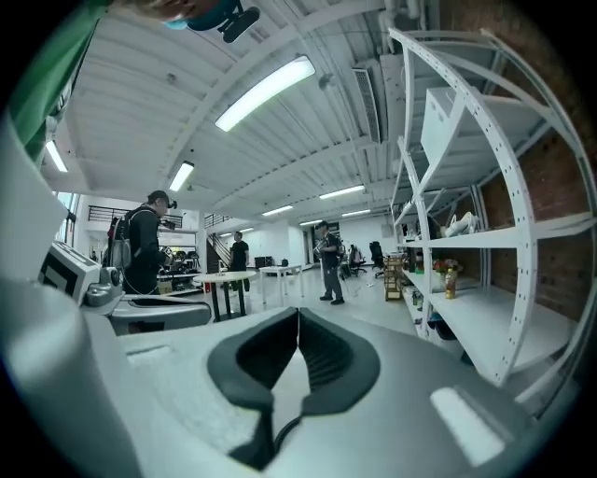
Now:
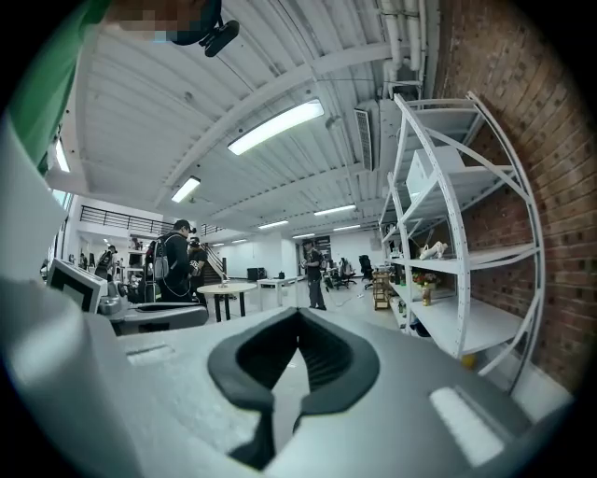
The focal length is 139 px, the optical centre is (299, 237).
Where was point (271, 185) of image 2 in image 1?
[271, 166]
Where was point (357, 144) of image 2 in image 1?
[361, 112]
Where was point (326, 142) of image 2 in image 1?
[325, 111]
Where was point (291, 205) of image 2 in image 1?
[295, 189]
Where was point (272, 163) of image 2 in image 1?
[269, 141]
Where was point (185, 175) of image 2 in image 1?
[178, 161]
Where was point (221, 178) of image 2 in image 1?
[218, 163]
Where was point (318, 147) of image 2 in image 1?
[317, 118]
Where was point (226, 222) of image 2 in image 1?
[230, 211]
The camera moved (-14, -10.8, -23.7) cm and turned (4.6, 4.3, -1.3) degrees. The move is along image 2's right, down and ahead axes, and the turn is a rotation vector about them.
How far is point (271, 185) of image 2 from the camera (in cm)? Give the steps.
Same point in image 1: (271, 166)
Lens distortion: small
With the camera's turn undone = (271, 166) rotated by (-4.6, -4.3, 1.3) degrees = (263, 178)
Parallax in x = 263 - 271 = -8 px, too small to triangulate
Depth ~ 319.1 cm
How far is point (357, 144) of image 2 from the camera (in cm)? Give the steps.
Same point in image 1: (361, 112)
Lens distortion: too large to triangulate
Depth ~ 204.8 cm
